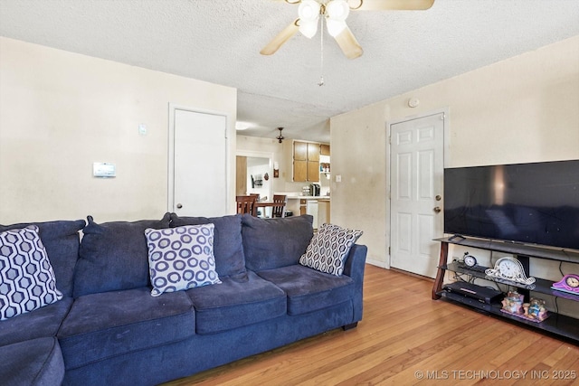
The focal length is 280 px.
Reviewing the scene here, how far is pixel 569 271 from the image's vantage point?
2404mm

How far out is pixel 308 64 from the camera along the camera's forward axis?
297 centimetres

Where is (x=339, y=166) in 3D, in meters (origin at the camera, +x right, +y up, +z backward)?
(0.88, 0.46, -4.87)

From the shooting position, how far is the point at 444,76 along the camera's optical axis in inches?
128

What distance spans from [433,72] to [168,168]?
3253 millimetres

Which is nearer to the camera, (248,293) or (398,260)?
(248,293)

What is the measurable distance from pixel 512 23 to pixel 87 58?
390cm

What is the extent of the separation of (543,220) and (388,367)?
5.98ft

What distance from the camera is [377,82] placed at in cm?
343

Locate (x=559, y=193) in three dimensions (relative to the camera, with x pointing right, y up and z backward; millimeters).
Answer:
(2184, -7, -2258)

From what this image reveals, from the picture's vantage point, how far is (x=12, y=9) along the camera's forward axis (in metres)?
2.12

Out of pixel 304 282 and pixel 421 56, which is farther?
pixel 421 56

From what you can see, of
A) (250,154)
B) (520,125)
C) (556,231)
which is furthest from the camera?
(250,154)

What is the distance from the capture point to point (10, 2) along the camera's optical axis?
203 cm

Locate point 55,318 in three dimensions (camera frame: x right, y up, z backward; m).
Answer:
(-1.23, -0.66, -1.46)

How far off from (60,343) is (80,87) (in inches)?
102

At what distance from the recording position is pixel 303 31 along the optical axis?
1793 mm

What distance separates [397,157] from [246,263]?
2.66 meters

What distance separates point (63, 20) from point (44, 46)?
2.24ft

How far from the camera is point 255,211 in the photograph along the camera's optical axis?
14.7 feet

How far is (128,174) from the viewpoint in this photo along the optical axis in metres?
3.09

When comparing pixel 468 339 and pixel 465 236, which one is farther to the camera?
pixel 465 236

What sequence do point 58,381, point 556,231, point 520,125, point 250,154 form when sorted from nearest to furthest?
point 58,381
point 556,231
point 520,125
point 250,154
